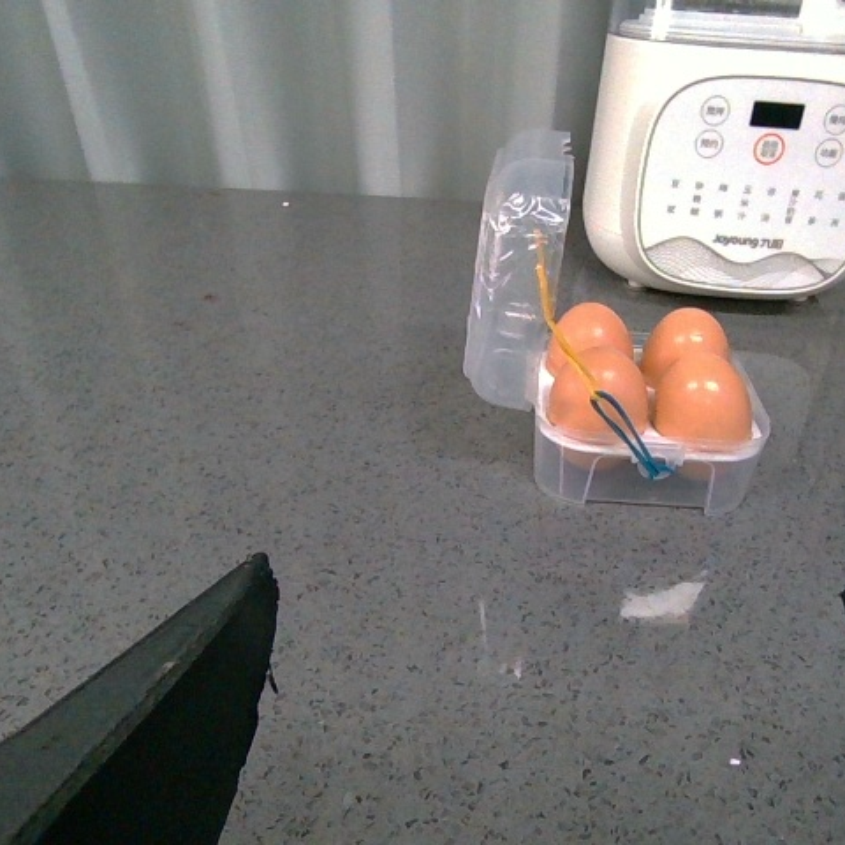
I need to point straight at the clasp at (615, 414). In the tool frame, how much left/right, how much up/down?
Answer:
It's 3.7 cm right and 6.4 cm down in the gripper's frame.
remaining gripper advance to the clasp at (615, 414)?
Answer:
16.8 cm forward.
